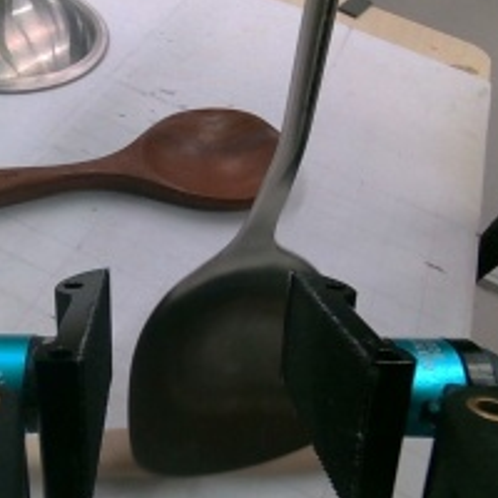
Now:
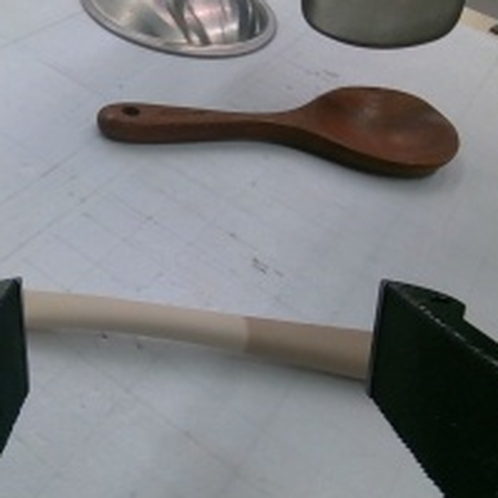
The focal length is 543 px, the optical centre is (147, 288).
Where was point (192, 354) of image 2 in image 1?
hidden
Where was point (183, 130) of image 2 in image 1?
out of view
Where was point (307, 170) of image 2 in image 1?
[139, 218]
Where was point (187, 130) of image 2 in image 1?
[0, 196]
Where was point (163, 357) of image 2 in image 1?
out of view
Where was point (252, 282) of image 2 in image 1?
hidden
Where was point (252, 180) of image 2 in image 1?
[78, 242]
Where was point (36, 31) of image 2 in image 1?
out of view
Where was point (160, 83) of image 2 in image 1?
out of view
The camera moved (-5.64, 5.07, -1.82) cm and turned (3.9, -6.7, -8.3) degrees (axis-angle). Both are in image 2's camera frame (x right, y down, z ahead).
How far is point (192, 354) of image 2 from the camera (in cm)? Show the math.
Same point in image 1: hidden, so can't triangulate
Estimated depth ≈ 21.5 cm
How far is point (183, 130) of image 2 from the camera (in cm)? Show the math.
Same point in image 1: out of view, so can't triangulate
Estimated depth ≈ 29.2 cm
